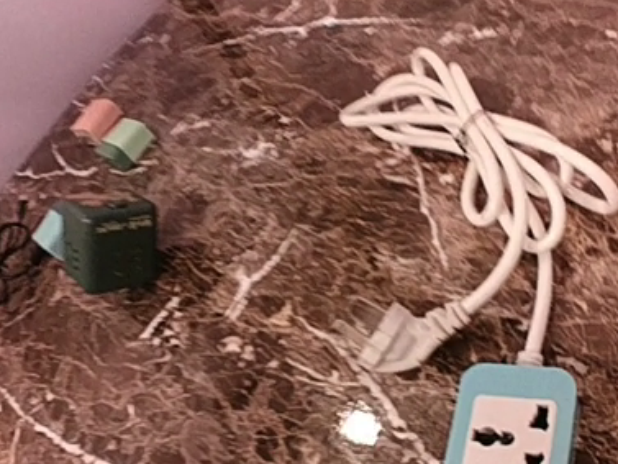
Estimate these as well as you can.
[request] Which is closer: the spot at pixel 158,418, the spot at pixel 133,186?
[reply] spot at pixel 158,418
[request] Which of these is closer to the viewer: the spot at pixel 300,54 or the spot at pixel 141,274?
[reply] spot at pixel 141,274
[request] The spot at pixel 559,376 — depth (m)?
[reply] 0.201
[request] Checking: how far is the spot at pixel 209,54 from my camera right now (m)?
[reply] 0.569
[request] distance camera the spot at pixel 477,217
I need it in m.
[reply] 0.281
